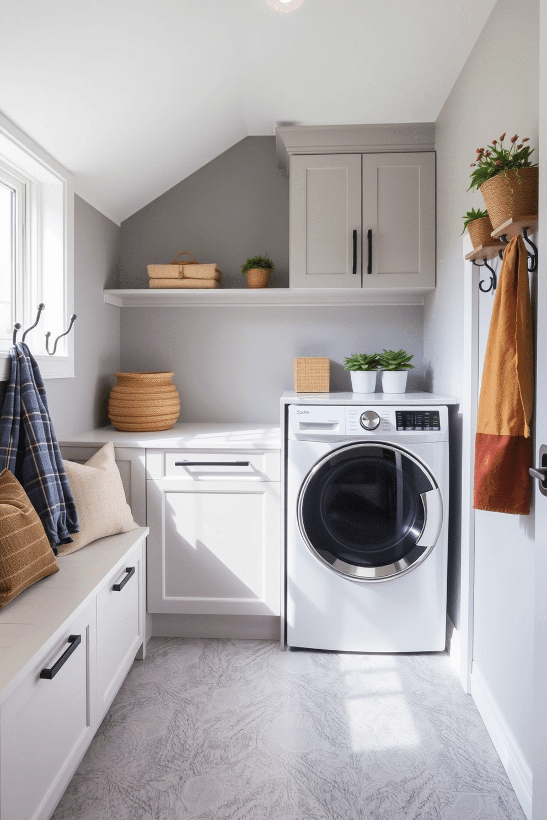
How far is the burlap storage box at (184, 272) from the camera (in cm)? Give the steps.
Endpoints: (147, 270), (221, 270)
Physical size ≈ 37.1 cm
Size in pixels = 221 - 147 = 74 px
Focal length ≈ 540 px
Depth = focal length × physical size / size in pixels = 540 × 37.1 / 74 = 270.7 cm
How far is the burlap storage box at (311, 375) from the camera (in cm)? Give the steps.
Endpoints: (293, 374), (329, 374)
Physical size ≈ 17.7 cm
Size in pixels = 329 - 293 = 36 px
Depth = focal length × physical size / size in pixels = 540 × 17.7 / 36 = 265.5 cm
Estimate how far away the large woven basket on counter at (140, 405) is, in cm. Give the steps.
Endpoints: (108, 401), (180, 401)
Physical size ≈ 34.1 cm
Size in pixels = 180 - 108 = 72 px
Depth = focal length × physical size / size in pixels = 540 × 34.1 / 72 = 255.8 cm
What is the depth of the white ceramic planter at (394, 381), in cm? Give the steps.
Endpoints: (381, 380), (406, 380)
Physical size ≈ 11.9 cm
Size in pixels = 406 - 381 = 25 px
Depth = focal length × physical size / size in pixels = 540 × 11.9 / 25 = 257.0 cm
